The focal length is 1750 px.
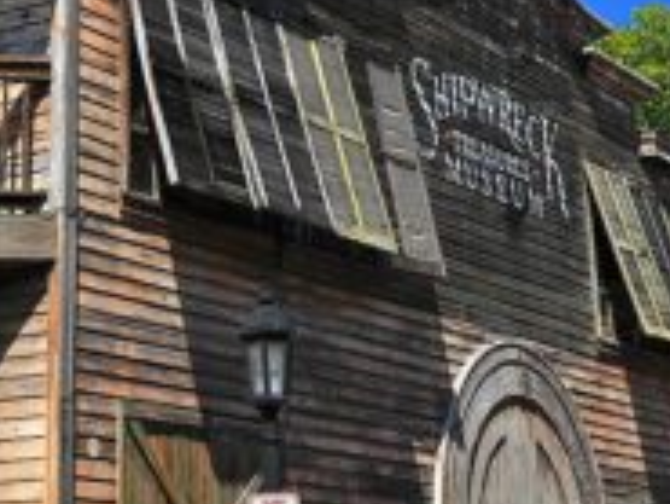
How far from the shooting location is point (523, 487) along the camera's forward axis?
1697cm

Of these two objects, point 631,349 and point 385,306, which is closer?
point 385,306

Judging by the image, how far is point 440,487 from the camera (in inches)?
601

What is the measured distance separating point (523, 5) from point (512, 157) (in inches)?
79.9

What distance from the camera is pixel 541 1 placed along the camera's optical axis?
19.7 m

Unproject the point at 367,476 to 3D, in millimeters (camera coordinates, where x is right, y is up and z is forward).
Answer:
(249, -1821, 14422)

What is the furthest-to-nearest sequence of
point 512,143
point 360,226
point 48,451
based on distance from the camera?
point 512,143
point 360,226
point 48,451

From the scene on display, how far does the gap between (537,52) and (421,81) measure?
9.87 feet

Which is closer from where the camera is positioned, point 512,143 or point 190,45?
point 190,45

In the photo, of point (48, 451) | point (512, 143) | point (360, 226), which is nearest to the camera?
point (48, 451)

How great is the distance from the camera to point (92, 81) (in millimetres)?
12376

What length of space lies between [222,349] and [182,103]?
1.87 metres

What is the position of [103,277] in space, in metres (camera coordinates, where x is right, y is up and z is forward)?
(-1.60, -0.17, 12.00)

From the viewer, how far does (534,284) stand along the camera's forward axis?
18.0 m

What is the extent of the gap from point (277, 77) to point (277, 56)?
0.24 meters

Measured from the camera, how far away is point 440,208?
16.5m

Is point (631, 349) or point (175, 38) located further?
point (631, 349)

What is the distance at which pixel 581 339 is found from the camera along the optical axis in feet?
61.4

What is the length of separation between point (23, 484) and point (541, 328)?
25.4 ft

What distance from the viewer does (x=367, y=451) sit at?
1451cm

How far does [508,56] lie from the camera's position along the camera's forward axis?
18728 mm

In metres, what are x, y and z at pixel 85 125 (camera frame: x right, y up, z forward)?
(-1.75, 0.89, 12.14)

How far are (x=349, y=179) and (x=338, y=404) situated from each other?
6.03 ft
